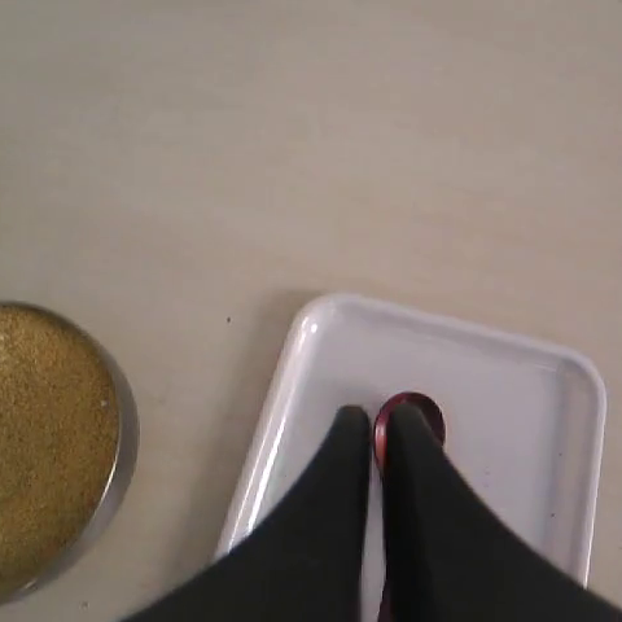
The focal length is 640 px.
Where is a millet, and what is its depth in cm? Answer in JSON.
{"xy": [27, 442], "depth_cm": 33.6}
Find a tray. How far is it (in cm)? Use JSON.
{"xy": [520, 403], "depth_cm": 39.9}
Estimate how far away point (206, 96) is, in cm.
49.8
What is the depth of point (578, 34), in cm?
52.8
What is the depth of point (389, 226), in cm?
45.1
